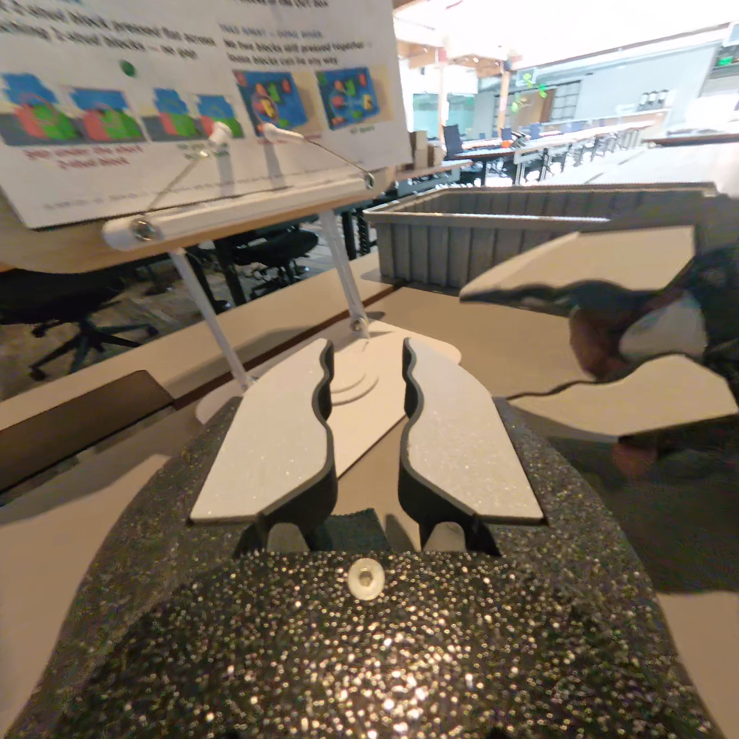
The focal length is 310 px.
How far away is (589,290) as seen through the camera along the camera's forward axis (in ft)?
0.47

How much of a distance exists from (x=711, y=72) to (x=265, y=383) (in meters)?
7.00

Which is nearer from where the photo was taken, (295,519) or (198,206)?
(295,519)

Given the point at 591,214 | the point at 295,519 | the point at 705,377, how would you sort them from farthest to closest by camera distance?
the point at 591,214
the point at 705,377
the point at 295,519

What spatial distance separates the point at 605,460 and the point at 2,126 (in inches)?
14.54

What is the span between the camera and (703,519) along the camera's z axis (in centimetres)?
17.0

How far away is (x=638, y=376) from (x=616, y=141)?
21.076 ft

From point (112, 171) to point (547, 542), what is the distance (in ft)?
0.83

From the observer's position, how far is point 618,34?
161.89 inches

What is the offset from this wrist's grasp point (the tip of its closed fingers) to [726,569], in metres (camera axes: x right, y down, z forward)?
(0.174, 0.109, 0.008)

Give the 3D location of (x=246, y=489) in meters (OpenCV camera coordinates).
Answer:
(-0.026, 0.026, 0.067)

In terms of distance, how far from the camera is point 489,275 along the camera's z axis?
6.00 inches

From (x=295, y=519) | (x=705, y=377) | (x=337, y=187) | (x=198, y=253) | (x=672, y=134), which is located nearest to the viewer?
(x=295, y=519)

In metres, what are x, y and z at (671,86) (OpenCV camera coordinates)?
(4.082, -3.837, 4.197)

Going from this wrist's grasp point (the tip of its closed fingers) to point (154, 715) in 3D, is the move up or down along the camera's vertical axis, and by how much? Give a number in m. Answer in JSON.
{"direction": "down", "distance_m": 0.052}

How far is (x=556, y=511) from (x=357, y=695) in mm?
48

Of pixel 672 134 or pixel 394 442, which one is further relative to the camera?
pixel 672 134

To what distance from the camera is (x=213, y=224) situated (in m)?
0.20

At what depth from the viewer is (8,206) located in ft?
0.48

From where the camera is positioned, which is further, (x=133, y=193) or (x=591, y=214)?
(x=591, y=214)

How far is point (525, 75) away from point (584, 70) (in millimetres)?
810

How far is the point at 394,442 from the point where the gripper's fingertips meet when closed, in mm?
116

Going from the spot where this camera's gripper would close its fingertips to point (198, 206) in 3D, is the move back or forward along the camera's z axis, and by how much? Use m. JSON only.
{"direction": "forward", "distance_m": 0.055}

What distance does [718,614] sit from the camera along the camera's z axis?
137mm

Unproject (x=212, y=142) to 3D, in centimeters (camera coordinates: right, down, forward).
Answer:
(-9.7, -14.1, 19.3)

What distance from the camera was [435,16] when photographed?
15.958ft

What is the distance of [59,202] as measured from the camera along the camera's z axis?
0.16 m
